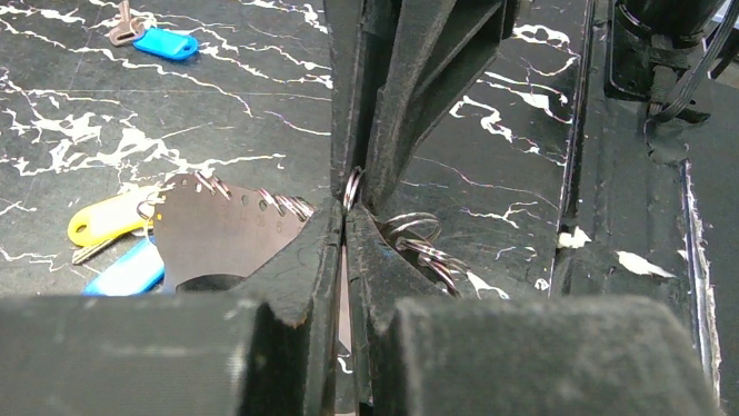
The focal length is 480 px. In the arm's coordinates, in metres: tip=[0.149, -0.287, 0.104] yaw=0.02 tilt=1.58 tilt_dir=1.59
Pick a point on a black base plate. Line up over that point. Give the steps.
Black base plate: at (733, 249)
Going straight down, the gripper lands at: (328, 323)
Offset right in the image ≈ 0.221 m
Offset up in the image ≈ 0.047 m
Image right, in the arm's axes = (cos(yaw), sin(yaw)) = (cos(0.02), sin(0.02)) = (1.000, 0.020)
Image up, in the arm's axes = (-sin(yaw), cos(yaw)) = (-0.020, 1.000)
Move = offset right × image right + offset up × image up = 0.221 × (1.000, 0.020) + 0.047 × (-0.020, 1.000) = (0.220, 0.051) m
Target = tip + move = (0.149, -0.287) + (0.220, 0.051) = (0.369, -0.236) m
Length of the move = √(0.220² + 0.051²) = 0.226 m
Lined up before moving (within 0.02 m)? 0.226 ≥ 0.02, so no
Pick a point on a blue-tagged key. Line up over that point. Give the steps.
Blue-tagged key: at (165, 45)
Going straight down, the gripper lands at: (328, 323)
Offset right in the image ≈ -0.116 m
Offset up in the image ≈ 0.181 m
Image right, in the arm's axes = (cos(yaw), sin(yaw)) = (cos(0.02), sin(0.02)) = (1.000, 0.020)
Image up, in the arm's axes = (-sin(yaw), cos(yaw)) = (-0.020, 1.000)
Move = offset right × image right + offset up × image up = -0.116 × (1.000, 0.020) + 0.181 × (-0.020, 1.000) = (-0.120, 0.179) m
Target = tip + move = (0.149, -0.287) + (-0.120, 0.179) = (0.029, -0.108) m
Length of the move = √((-0.120)² + 0.179²) = 0.216 m
Lined up before moving (within 0.02 m)? 0.216 ≥ 0.02, so no
